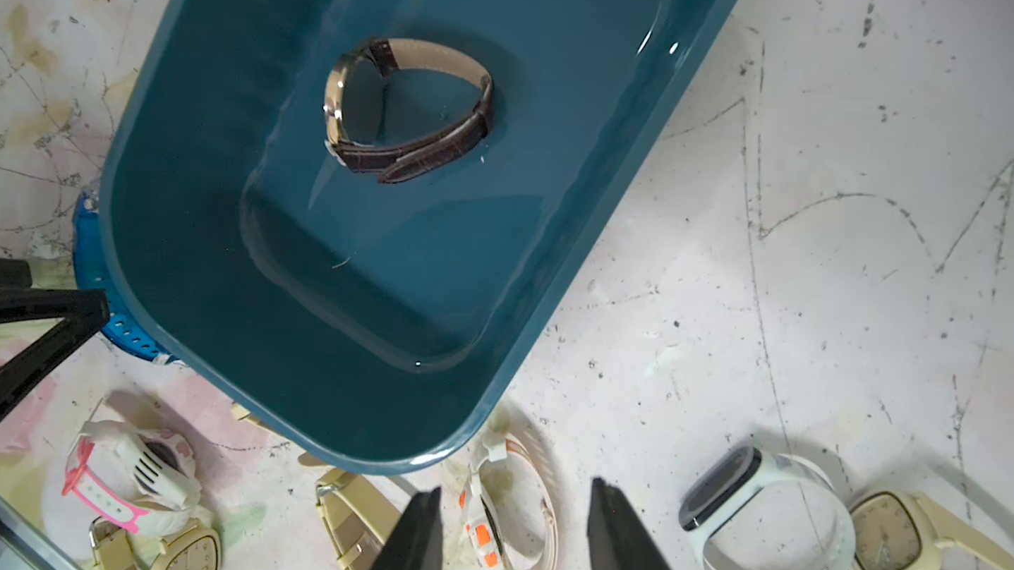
the brown-strapped watch seen at (x=355, y=86) or the beige strap seen at (x=359, y=518) nearer to camera
Answer in a sentence. The brown-strapped watch is closer to the camera.
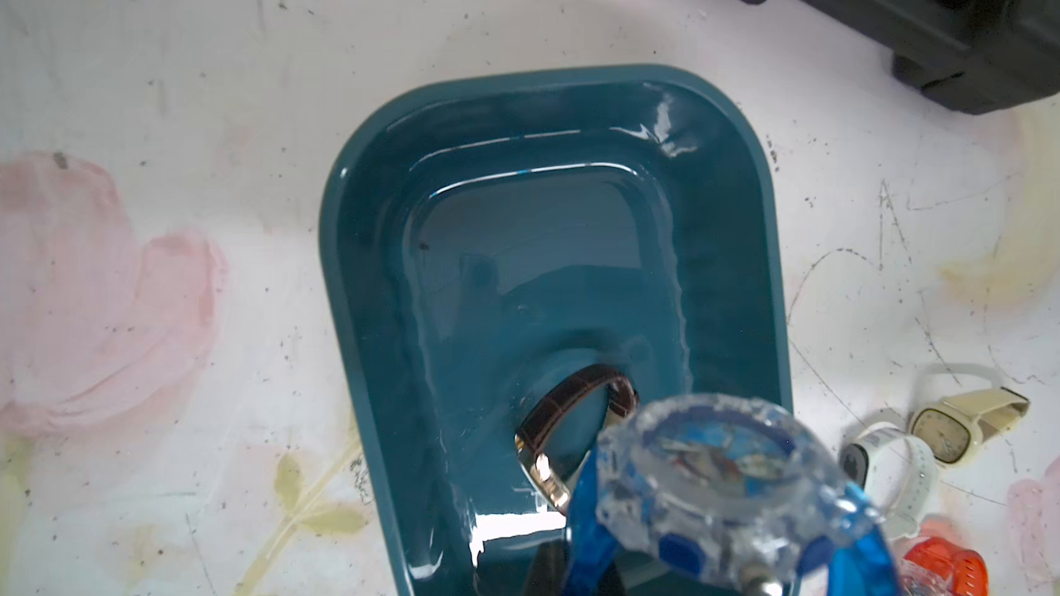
the brown-strapped watch seen at (x=593, y=377) or the beige-strapped watch seen at (x=968, y=419) nearer to camera
Answer in a sentence. The brown-strapped watch is closer to the camera.
